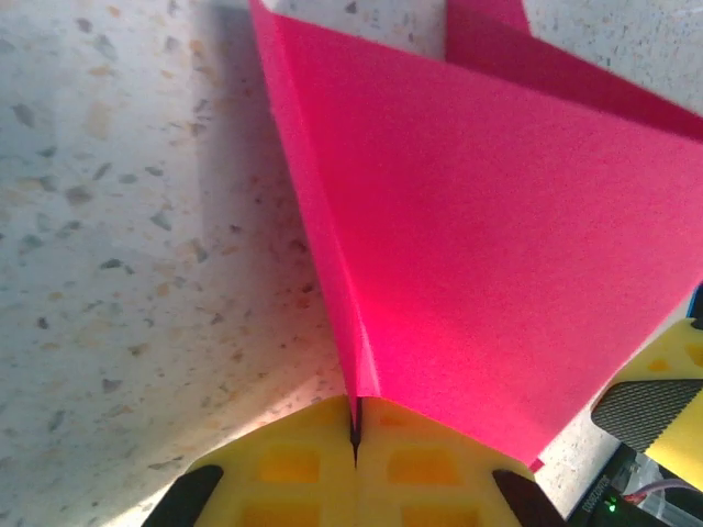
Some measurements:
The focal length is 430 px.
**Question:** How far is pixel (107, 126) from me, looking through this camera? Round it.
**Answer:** 6 cm

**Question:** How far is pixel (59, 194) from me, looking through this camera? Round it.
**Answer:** 6 cm

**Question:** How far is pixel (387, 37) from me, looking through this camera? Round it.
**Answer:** 9 cm

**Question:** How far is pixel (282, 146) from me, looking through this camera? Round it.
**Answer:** 8 cm

